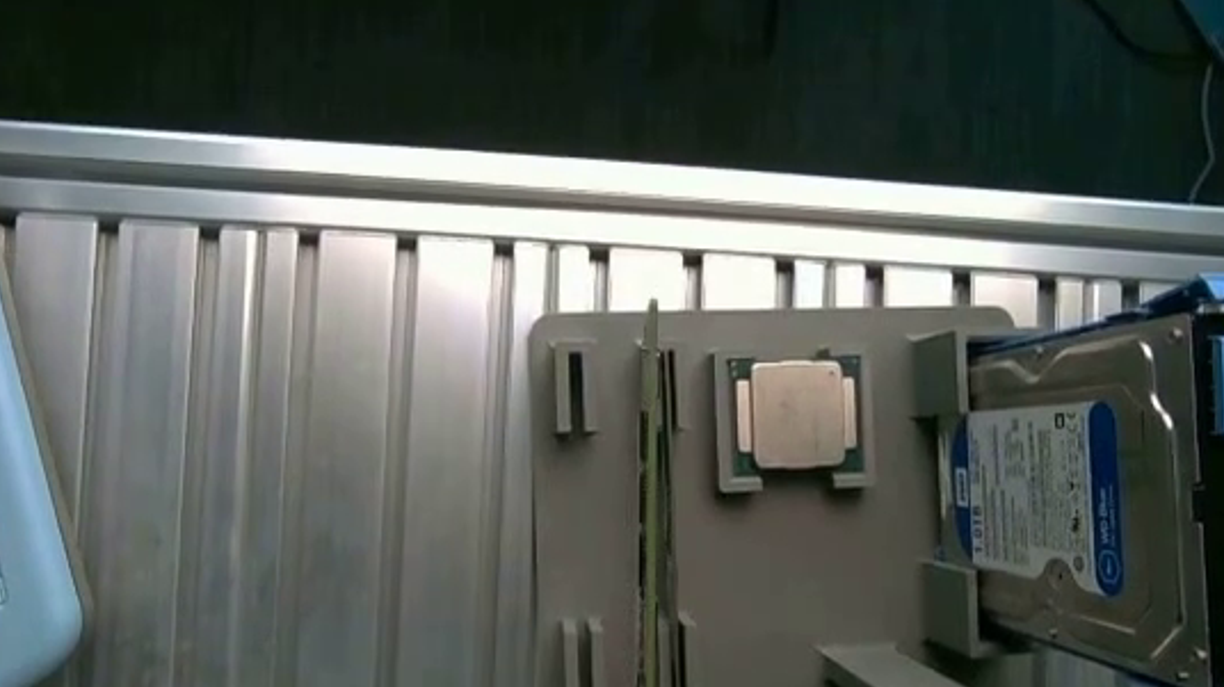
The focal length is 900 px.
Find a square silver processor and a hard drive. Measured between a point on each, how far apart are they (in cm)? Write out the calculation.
Square silver processor: at (800, 402), depth ≈ 36.1 cm
Hard drive: at (1104, 464), depth ≈ 26.8 cm
Offset across the image ≈ 7.4 cm
Depth offset = 36.1 − 26.8 = 9.3 cm
Total distance = √(offset across the image² + depth offset²) = √(7.4² + 9.3²) = 11.9 cm
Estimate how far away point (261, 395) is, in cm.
36.4
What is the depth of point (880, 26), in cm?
128.6
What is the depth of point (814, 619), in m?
0.371
